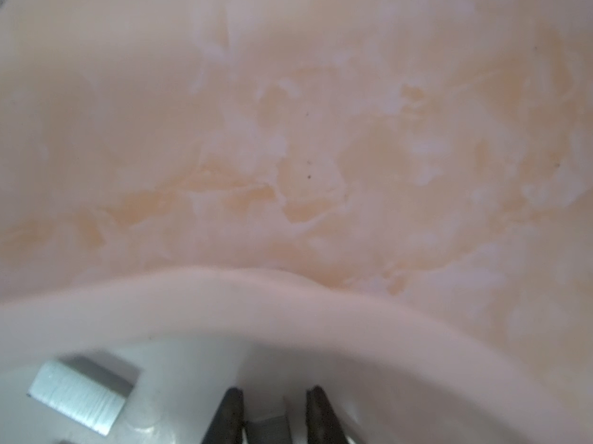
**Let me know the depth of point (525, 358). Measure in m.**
0.107m

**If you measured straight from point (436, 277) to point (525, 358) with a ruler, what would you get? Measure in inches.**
1.6in

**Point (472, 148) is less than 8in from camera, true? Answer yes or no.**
yes

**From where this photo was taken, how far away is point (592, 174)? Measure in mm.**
107mm

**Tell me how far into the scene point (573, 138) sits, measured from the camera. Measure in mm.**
105mm

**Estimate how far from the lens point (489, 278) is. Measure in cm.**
10.4cm

